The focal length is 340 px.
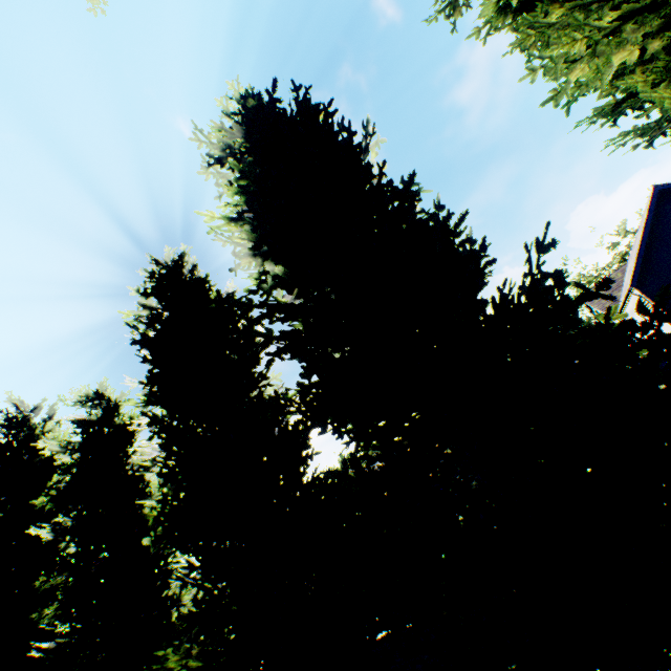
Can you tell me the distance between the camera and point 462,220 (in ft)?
14.0

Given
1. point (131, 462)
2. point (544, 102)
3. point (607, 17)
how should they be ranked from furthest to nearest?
point (131, 462) → point (544, 102) → point (607, 17)

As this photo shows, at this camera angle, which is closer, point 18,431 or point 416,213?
point 416,213

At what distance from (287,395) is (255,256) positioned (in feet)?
11.2

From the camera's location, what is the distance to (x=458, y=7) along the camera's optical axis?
7.75 m

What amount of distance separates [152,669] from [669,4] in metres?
12.2

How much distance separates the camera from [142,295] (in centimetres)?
905

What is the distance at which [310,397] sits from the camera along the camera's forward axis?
4.53m

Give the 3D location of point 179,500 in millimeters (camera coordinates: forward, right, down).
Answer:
(6027, -2797, 2967)

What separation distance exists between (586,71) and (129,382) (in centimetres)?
1155

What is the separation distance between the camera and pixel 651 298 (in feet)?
72.0

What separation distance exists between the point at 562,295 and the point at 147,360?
7671 mm

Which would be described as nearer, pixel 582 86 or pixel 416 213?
pixel 416 213

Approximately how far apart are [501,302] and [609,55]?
14.1ft

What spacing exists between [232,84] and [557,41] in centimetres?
649

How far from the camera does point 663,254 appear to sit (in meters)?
21.9

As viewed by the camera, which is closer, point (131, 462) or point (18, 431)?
point (131, 462)

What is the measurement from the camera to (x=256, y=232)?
213 inches

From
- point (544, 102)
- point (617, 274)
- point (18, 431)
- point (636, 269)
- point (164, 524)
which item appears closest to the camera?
point (164, 524)

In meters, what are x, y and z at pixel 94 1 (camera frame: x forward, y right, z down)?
(6.37, -4.57, -6.34)

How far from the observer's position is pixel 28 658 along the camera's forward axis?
9859mm

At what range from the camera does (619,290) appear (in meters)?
32.6

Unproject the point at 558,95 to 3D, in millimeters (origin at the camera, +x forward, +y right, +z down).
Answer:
(6266, 4161, -4474)
